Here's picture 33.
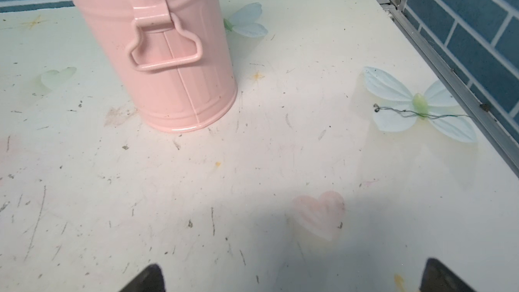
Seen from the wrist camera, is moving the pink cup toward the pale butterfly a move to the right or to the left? Right
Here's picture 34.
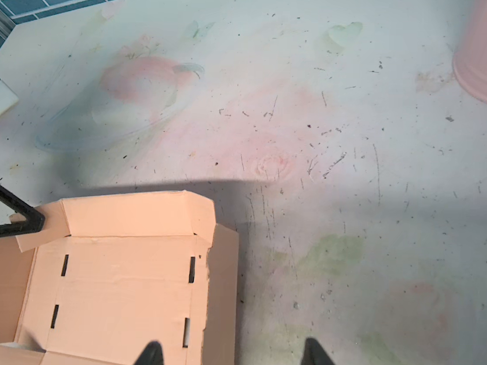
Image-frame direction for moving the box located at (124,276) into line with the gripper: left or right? Right
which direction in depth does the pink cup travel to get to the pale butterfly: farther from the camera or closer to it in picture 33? Farther
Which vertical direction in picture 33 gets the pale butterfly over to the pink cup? Up
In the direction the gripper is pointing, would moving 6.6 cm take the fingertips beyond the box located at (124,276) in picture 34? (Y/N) N
